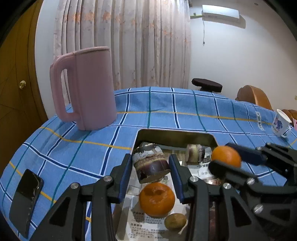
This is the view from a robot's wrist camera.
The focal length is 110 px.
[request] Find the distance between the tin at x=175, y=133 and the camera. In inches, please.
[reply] Measured from the camera, the tin at x=175, y=133 is 8.3 inches away.
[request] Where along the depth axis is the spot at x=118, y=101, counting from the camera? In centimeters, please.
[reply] The camera sees the spot at x=118, y=101 at a depth of 38.6 centimeters.
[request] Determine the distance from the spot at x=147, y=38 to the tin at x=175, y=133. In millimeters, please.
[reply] The distance of the spot at x=147, y=38 from the tin at x=175, y=133 is about 1308 millimeters.
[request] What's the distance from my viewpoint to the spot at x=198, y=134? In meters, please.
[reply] The distance from the camera to the spot at x=198, y=134 is 0.204 meters.
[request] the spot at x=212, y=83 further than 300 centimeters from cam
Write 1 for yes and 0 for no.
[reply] 0
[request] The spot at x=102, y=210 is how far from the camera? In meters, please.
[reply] Measured from the camera, the spot at x=102, y=210 is 0.048 meters away.
